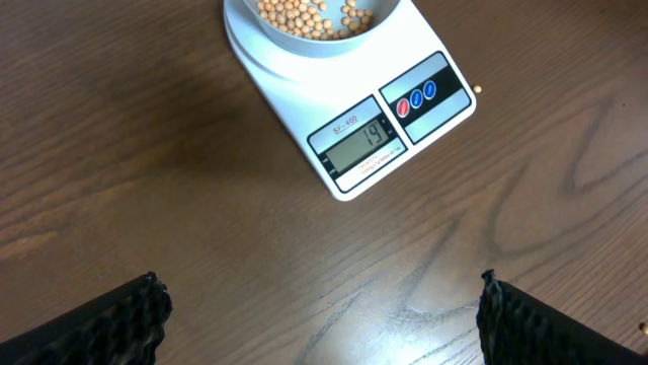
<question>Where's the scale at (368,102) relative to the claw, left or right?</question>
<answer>I'm going with right.</answer>
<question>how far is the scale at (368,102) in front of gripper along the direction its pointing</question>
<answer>The scale at (368,102): 20.1 centimeters.</answer>
